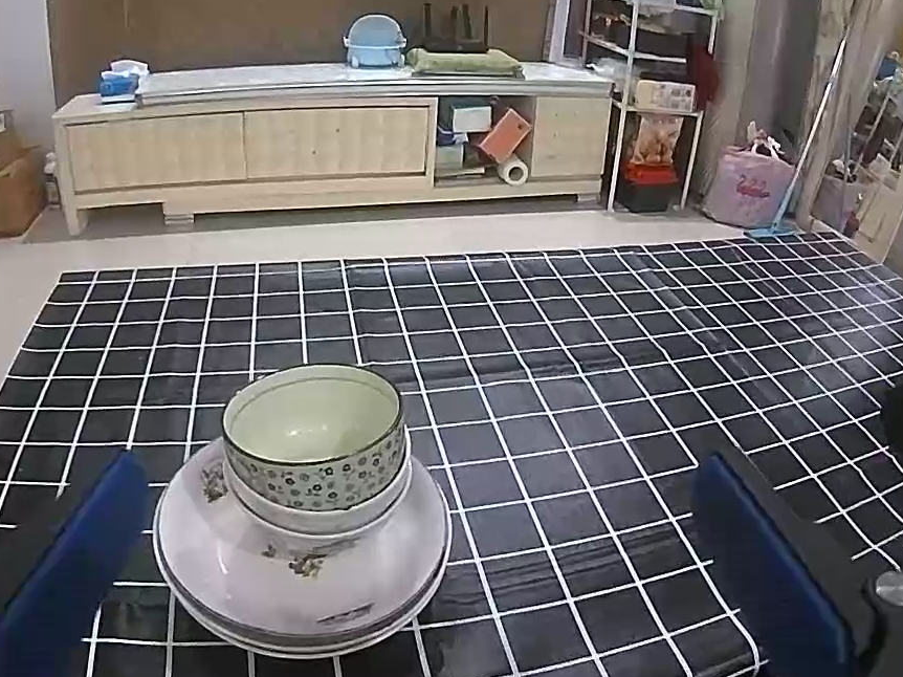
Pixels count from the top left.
Query: What's the camera depth reading for the white deep plate located at 217,558? Roughly is fine. Write numbers in words.
Result: Three hundred three millimetres.
Query: Does the patterned bowl located at 315,435 stretch wider than 60 millimetres? Write 1 for yes and 0 for no.
Result: 1
Query: Give the 3D distance separating the white deep plate located at 217,558 and the patterned bowl located at 315,435. Roughly is fine. Write numbers in words.
Result: Ninety-five millimetres.
